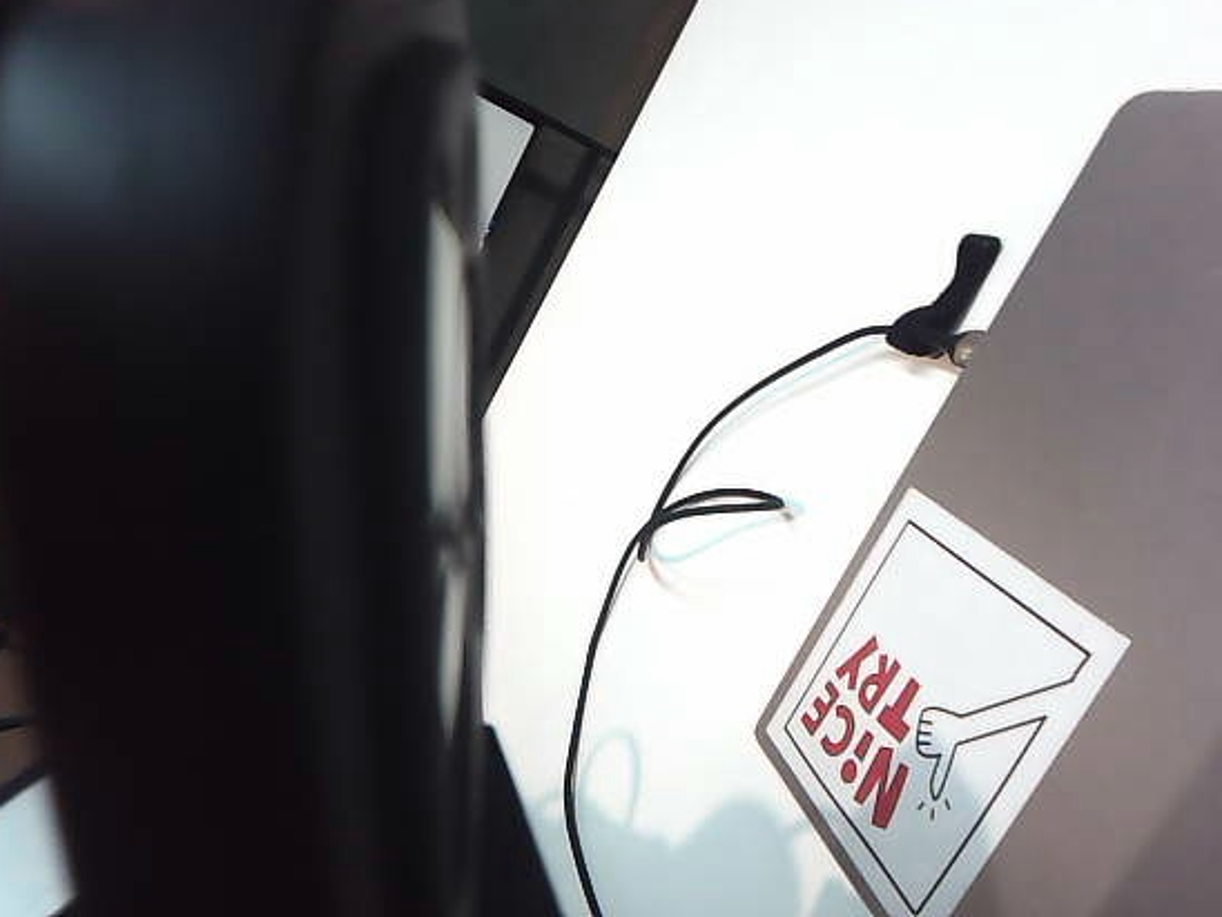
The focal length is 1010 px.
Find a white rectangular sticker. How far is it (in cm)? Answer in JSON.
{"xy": [951, 672], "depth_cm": 26.8}
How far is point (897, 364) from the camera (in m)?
0.376
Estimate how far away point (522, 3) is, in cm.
345.3
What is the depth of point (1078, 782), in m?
0.224
